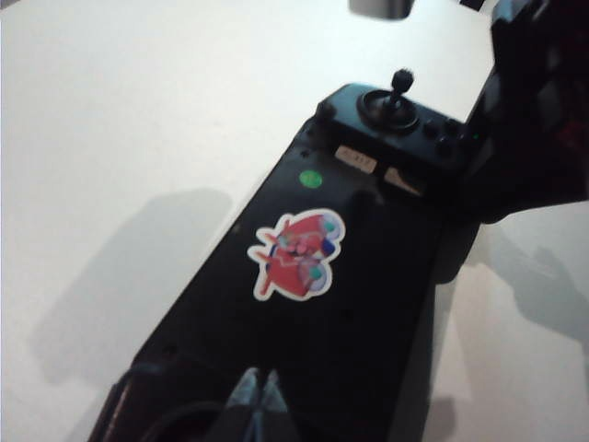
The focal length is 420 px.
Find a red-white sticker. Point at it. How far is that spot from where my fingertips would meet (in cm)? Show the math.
Where the fingertips would meet: pixel (261, 389), depth ~ 9.5 cm
Red-white sticker: pixel (297, 252), depth ~ 15.9 cm
Ahead = object depth - fingertip depth = 15.9 - 9.5 = 6.4 cm
Right of the fingertips ~ 0.8 cm
Down from the fingertips ~ -2.6 cm
Total distance = sqrt(ahead**2 + right**2 + down**2) = sqrt(6.4**2 + 0.8**2 + (-2.6)**2) = 7.0 cm
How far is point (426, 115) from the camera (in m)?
0.21
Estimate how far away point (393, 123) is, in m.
0.20
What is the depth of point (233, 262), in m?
0.15
